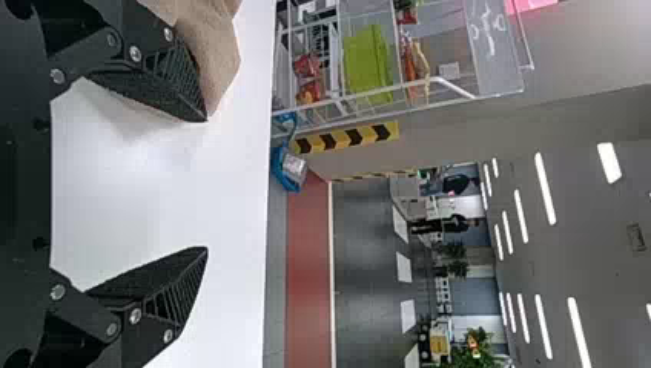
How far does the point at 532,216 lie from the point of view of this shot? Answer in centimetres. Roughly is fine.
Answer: Looks like 689 cm.
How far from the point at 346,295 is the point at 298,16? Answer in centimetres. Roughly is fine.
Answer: My estimate is 258 cm.
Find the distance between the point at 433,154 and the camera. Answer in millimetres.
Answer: It's 2528 mm away.
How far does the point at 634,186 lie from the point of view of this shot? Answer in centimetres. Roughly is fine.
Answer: 308 cm from the camera.
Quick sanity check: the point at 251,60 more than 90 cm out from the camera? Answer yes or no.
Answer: No.
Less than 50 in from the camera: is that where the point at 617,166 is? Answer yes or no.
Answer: No.
